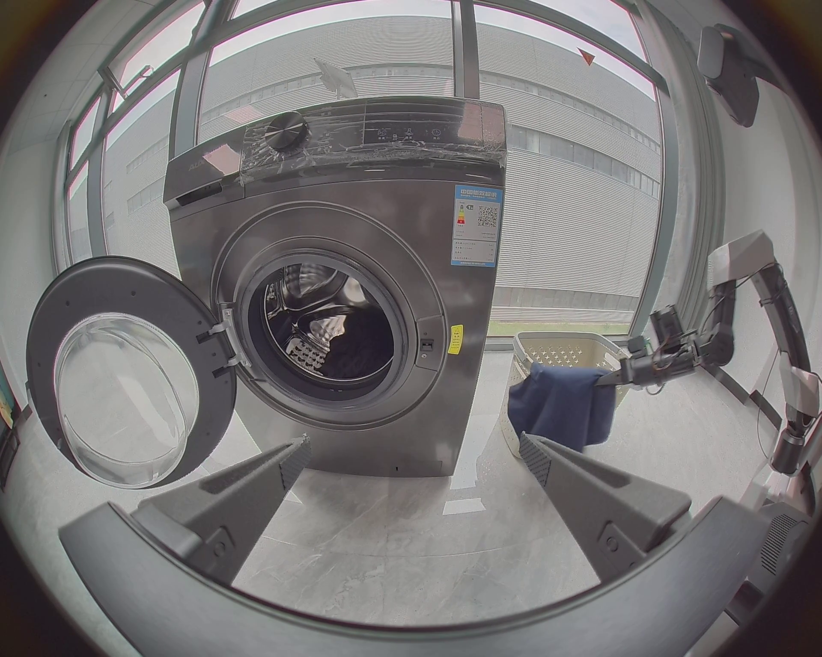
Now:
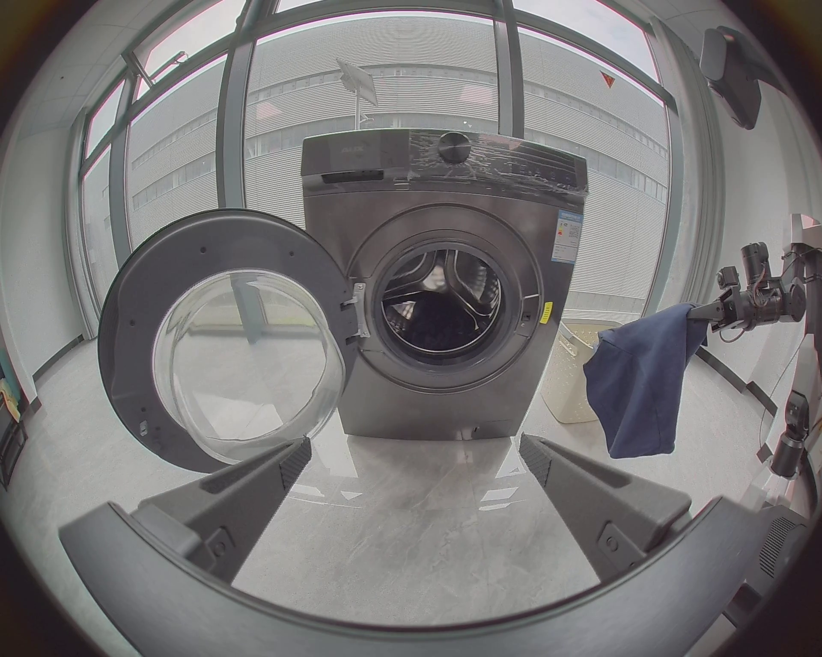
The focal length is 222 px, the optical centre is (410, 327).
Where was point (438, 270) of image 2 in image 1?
[352, 280]
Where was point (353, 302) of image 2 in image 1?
[220, 330]
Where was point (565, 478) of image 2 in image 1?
on the gripper
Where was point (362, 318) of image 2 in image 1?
[238, 346]
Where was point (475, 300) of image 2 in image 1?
hidden
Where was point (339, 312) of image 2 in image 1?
[197, 344]
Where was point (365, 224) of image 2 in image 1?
[217, 244]
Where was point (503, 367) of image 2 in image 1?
[410, 406]
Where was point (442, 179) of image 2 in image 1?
[277, 176]
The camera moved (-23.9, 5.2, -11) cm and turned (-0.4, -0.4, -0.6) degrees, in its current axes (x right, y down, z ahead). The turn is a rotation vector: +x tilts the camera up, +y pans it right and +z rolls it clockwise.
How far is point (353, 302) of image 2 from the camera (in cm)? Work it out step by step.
Match in image 1: (220, 330)
Lens distortion: too large to triangulate
Estimated depth ≈ 45.1 cm
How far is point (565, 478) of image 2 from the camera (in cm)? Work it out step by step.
Match in image 1: it moves with the camera, so can't triangulate
Estimated depth ≈ 5.9 cm
